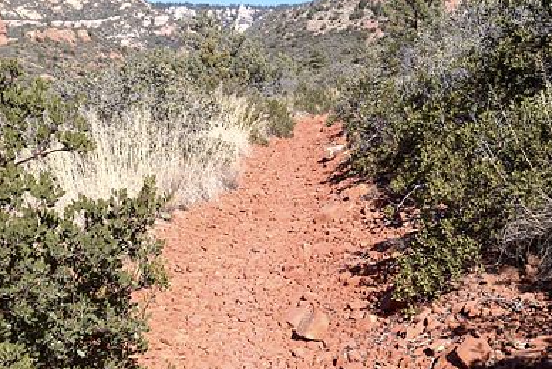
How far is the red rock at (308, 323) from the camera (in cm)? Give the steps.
Opposite edges: (288, 322), (328, 322)
Real size: about 29.9 cm
Size in the image = 328 - 288 = 40 px
Focal length: about 590 px
Depth = focal length * real size / size in the image = 590 * 29.9 / 40 = 441.0 cm
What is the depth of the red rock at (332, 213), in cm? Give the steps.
Opposite edges: (317, 213), (344, 213)
Real size: about 31.1 cm
Size in the image = 344 - 317 = 27 px
Depth = focal length * real size / size in the image = 590 * 31.1 / 27 = 679.6 cm
